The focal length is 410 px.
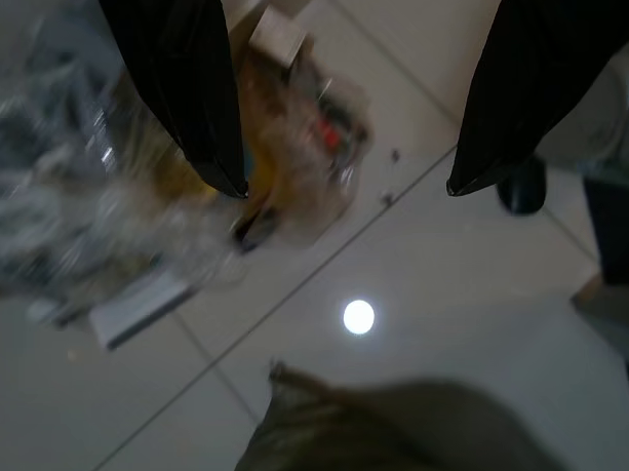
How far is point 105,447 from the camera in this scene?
0.80m

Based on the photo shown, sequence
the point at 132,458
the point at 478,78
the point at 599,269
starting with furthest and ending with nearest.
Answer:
the point at 132,458, the point at 599,269, the point at 478,78

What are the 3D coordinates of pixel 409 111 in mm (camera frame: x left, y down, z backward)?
(-157, -204, -667)

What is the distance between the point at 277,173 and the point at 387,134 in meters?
0.21

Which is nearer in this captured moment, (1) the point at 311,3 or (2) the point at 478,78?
(2) the point at 478,78

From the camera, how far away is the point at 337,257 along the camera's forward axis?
693mm

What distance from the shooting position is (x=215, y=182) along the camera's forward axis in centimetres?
10.3

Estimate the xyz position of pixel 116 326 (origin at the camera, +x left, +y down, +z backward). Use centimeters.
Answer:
(35.5, 16.4, -72.0)

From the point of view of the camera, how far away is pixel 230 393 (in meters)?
0.74

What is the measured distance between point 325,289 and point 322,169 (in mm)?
214

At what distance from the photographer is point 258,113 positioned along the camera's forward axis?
62.3 cm

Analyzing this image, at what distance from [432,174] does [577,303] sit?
302mm

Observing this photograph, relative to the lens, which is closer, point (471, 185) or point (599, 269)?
point (471, 185)

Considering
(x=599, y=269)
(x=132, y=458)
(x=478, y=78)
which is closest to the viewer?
(x=478, y=78)

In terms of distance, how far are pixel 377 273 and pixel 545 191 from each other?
0.29m

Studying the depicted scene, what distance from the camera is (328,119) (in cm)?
64.6

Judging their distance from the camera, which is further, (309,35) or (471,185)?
(309,35)

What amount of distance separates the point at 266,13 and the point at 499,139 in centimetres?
59.1

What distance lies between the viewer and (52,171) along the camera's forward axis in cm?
30.7

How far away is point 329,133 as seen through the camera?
635 millimetres

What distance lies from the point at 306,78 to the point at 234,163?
583 millimetres

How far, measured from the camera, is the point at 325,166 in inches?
24.07

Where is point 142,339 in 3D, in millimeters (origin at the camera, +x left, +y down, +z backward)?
(326, 196, -760)
